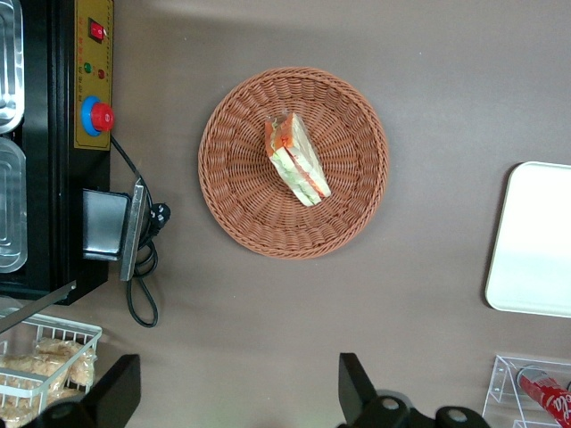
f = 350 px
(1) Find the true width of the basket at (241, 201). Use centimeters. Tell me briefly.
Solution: Best guess: 29.0 centimetres.
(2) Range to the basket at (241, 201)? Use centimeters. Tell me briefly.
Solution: 57.5 centimetres.
